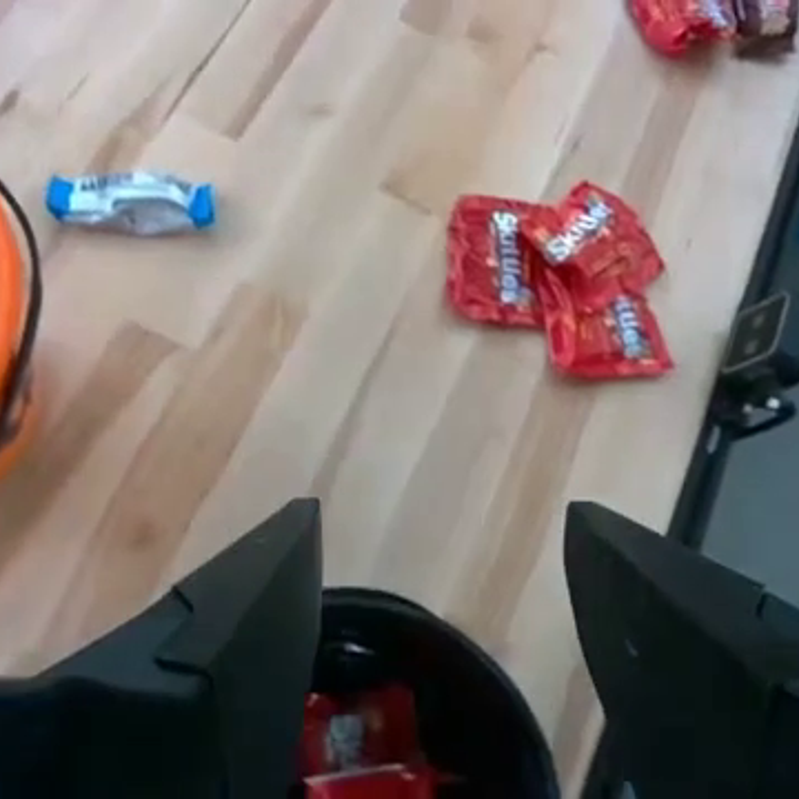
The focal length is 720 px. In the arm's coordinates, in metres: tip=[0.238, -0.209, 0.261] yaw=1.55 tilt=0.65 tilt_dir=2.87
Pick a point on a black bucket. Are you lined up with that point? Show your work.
Black bucket: pixel (398, 722)
Going straight down, the gripper lands at: (303, 589)
Gap right in the picture ≈ 0.039 m
Gap up in the picture ≈ -0.057 m
Picture right, in the arm's axes = (cos(yaw), sin(yaw)) = (cos(1.55), sin(1.55)) = (0.021, 1.000)
Picture up, in the arm's axes = (-sin(yaw), cos(yaw)) = (-1.000, 0.021)
Move = gap right × picture right + gap up × picture up = 0.039 × (0.021, 1.000) + (-0.057) × (-1.000, 0.021) = (0.058, 0.038) m
New position = tip + move = (0.238, -0.209) + (0.058, 0.038) = (0.296, -0.171) m
Length of the move = √(0.058² + 0.038²) = 0.069 m
Lined up (within 0.02 m)? 0.069 ≥ 0.02, so no
